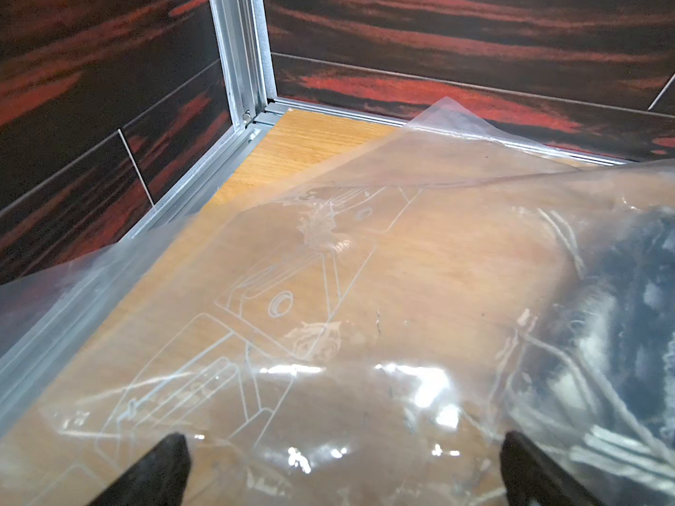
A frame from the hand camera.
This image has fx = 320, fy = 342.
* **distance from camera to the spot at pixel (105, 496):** 6.5cm
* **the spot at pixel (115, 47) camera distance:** 26.8cm
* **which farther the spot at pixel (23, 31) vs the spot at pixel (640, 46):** The spot at pixel (640, 46)
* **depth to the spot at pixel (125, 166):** 29.6cm
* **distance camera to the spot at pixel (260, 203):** 30.5cm
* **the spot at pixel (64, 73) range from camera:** 23.7cm
